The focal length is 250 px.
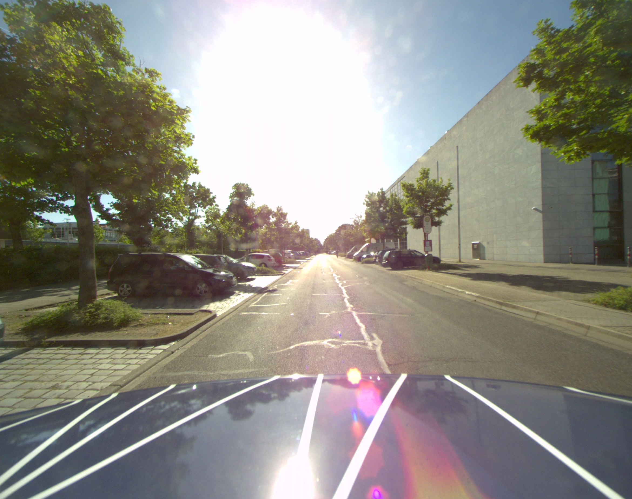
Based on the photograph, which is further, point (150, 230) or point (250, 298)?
point (150, 230)

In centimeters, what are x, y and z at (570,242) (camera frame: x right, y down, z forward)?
(1790, -47, 1689)

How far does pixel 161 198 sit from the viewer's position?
21.6ft

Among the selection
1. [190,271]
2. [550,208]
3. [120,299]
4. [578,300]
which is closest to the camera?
[578,300]

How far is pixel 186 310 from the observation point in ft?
23.9

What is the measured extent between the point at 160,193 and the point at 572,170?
2479 cm

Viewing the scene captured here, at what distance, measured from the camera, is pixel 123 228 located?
59.4 feet

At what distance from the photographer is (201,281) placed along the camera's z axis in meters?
8.59

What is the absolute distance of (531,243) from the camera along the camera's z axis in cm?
1799

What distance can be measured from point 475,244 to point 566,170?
9305 mm

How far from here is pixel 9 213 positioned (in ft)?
36.6

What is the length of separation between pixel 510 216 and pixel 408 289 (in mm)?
16409

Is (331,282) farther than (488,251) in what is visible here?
No

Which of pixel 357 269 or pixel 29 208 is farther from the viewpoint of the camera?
pixel 357 269

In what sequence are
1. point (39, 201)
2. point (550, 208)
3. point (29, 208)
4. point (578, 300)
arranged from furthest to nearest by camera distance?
point (550, 208), point (39, 201), point (29, 208), point (578, 300)

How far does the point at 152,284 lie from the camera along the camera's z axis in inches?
338

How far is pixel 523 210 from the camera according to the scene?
18676mm

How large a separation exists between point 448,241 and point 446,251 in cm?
150

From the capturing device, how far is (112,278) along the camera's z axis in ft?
28.3

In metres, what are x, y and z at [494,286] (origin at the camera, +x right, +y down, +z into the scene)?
(6.96, 1.45, 9.41)

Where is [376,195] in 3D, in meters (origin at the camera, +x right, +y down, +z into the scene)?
(6.66, -5.93, 26.97)

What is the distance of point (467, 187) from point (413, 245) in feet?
56.3

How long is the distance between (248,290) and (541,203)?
2063 cm
